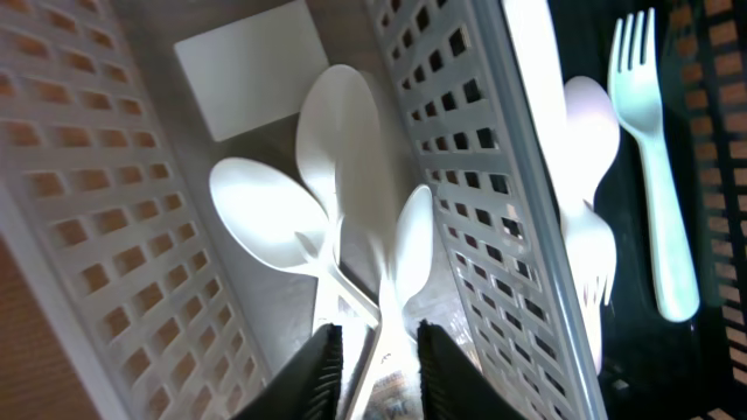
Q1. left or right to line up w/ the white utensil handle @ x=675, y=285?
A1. right

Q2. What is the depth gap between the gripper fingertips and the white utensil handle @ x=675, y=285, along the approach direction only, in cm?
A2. 8.7 cm

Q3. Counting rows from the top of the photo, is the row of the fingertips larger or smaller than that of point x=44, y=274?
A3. larger

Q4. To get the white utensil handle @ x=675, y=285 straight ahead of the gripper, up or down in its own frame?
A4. down

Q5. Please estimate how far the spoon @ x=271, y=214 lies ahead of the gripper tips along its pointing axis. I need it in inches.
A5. 3.2 in

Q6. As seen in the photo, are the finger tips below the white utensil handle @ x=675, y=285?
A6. yes

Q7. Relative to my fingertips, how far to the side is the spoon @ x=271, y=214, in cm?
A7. 4.6 cm to the left

